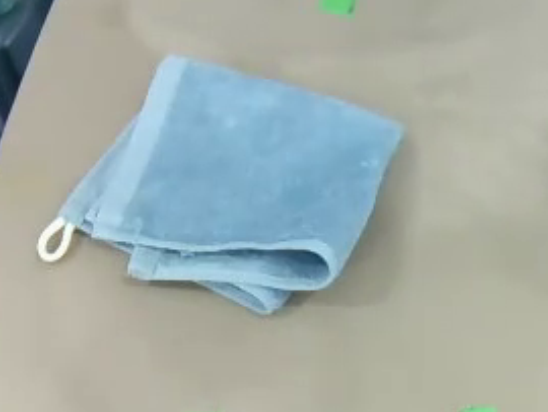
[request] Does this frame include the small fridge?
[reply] no
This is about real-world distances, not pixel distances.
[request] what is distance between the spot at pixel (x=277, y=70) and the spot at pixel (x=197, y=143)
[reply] 95 millimetres
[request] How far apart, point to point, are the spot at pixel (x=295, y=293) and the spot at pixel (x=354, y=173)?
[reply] 102 millimetres
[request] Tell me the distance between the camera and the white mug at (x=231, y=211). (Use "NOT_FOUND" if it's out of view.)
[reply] NOT_FOUND
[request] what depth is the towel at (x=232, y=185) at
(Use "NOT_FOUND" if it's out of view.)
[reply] 530 millimetres
